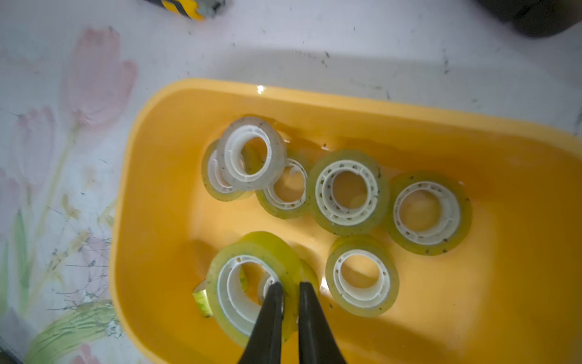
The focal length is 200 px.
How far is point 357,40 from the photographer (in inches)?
6.07

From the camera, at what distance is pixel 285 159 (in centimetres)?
14.7

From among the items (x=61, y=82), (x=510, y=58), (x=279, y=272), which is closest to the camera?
(x=279, y=272)

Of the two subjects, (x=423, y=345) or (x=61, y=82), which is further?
(x=61, y=82)

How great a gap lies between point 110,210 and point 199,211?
12.4cm

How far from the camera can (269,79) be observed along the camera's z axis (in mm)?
175

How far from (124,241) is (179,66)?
0.156 metres

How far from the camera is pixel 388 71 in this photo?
0.148 m

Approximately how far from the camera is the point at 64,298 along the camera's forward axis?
25.2 centimetres

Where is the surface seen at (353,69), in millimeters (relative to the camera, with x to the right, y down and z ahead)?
(50, -77, 155)

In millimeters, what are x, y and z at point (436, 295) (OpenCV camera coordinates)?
(100, 73, 137)

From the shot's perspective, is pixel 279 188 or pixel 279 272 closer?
pixel 279 272

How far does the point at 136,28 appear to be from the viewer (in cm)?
21.8

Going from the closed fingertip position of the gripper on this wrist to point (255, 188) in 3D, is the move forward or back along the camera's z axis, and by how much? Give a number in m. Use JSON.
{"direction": "forward", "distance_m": 0.048}

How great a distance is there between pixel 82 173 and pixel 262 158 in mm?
239

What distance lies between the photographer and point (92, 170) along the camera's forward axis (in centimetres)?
23.8

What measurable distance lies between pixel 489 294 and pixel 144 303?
227 mm

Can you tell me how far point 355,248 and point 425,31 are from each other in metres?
0.148

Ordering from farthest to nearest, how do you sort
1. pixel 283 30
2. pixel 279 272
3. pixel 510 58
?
1. pixel 283 30
2. pixel 510 58
3. pixel 279 272

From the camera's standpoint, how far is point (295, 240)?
167 millimetres

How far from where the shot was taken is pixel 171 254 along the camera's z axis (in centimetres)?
17.5

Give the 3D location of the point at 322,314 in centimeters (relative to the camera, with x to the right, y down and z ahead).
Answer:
(1.3, 4.5, 7.4)

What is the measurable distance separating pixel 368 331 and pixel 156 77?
0.286 meters

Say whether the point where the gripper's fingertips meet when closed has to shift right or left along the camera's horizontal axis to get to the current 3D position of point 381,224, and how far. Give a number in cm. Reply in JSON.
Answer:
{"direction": "right", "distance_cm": 6.5}

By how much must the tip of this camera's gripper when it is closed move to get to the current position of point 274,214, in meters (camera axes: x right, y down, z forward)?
(-0.011, -0.026, 0.059)

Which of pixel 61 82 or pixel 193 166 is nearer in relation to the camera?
pixel 193 166

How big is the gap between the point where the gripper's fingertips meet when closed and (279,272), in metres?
0.011
